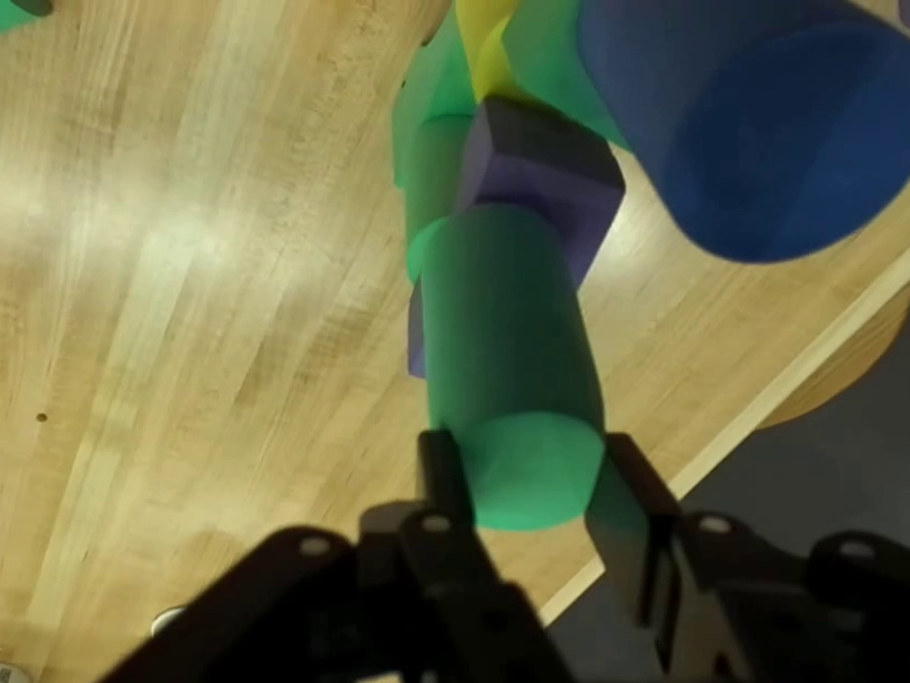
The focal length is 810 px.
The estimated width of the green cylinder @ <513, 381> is 1.3 inches.
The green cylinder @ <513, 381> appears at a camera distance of 6.1 inches.
